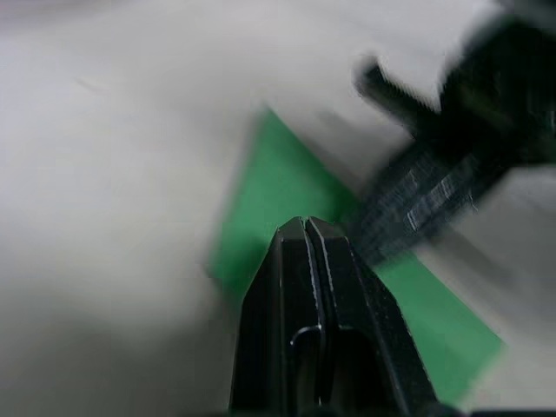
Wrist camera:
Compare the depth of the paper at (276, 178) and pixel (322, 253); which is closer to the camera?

Pixel (322, 253)

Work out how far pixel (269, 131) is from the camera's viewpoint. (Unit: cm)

18.1 centimeters

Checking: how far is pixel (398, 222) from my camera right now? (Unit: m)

0.123 meters

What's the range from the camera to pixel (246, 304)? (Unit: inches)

2.7 inches

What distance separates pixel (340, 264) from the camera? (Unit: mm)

69 millimeters

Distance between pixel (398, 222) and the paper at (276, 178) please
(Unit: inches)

2.3 inches

